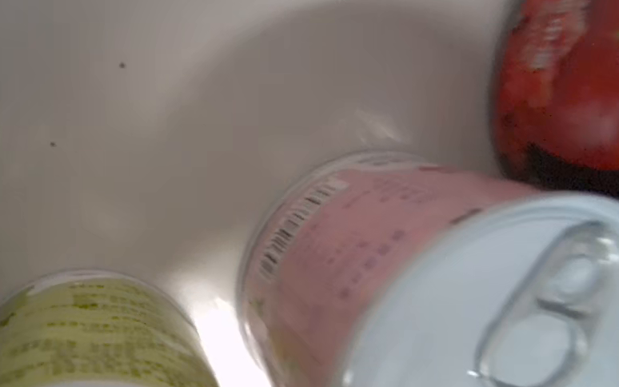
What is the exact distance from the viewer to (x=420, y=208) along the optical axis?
11.3 cm

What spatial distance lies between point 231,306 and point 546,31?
0.096 metres

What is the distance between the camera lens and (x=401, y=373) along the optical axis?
10.4 centimetres

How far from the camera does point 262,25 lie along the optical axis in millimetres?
142

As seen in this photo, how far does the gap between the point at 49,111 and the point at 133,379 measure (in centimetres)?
7.1

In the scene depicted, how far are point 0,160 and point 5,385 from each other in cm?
6.2

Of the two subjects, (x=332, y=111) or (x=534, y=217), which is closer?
(x=534, y=217)

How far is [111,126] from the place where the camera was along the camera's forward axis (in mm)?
132

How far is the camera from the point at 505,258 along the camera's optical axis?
10.7cm

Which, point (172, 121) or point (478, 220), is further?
point (172, 121)

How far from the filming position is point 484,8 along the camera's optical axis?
0.163 m

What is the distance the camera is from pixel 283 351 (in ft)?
0.385

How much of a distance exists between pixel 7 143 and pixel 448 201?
9.9 cm

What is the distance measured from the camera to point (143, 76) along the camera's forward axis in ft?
0.435

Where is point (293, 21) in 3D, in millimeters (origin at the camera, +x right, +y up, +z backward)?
(-6, 38, -145)

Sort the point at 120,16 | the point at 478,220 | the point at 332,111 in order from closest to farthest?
the point at 478,220 → the point at 120,16 → the point at 332,111

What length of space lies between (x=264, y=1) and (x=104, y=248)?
0.228 ft

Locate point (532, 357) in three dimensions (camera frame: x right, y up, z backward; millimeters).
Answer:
(39, -30, -114)

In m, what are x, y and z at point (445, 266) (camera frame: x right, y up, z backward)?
(0.022, -0.013, -0.103)

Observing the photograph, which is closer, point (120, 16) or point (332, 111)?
point (120, 16)

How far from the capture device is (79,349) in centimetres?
9.2

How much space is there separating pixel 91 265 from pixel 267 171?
5.3 centimetres

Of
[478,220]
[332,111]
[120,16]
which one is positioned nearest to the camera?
[478,220]
